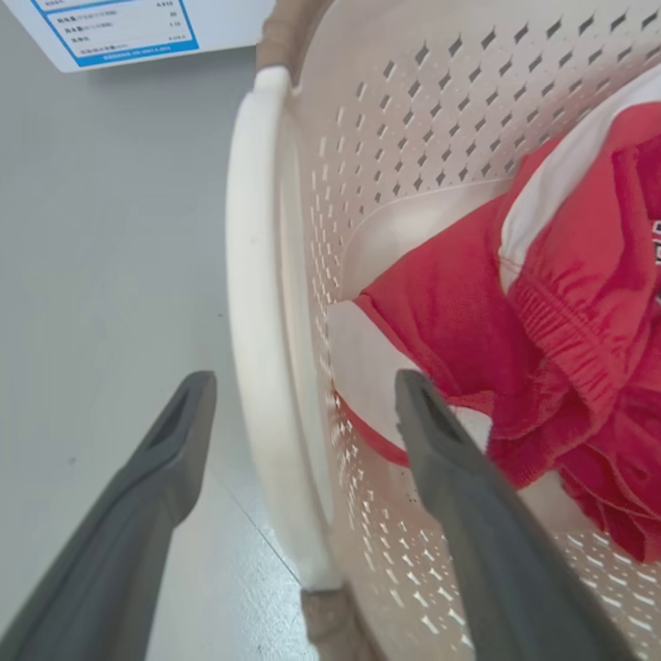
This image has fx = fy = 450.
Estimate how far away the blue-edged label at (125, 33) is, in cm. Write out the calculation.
Real size: about 6.8 cm
Edge pixels: (56, 33), (193, 33)
Size in the image = 193 - 56 = 137 px
Depth = focal length * real size / size in the image = 450 * 6.8 / 137 = 22.3 cm
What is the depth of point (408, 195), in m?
0.236
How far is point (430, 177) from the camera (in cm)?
22.7
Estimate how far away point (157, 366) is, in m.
0.257
